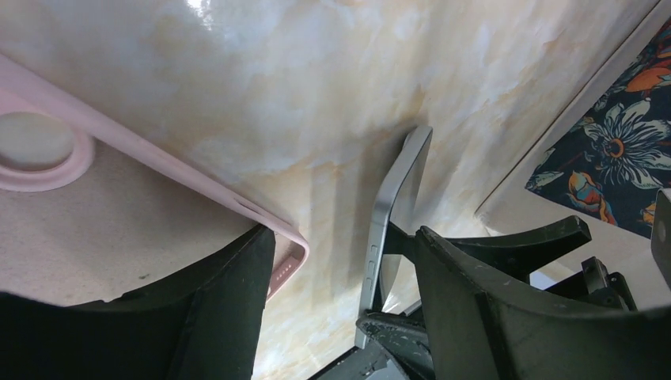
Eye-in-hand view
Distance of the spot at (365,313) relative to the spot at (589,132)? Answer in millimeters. 282
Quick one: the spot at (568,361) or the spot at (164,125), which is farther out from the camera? spot at (164,125)
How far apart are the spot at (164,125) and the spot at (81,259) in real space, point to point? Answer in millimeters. 53
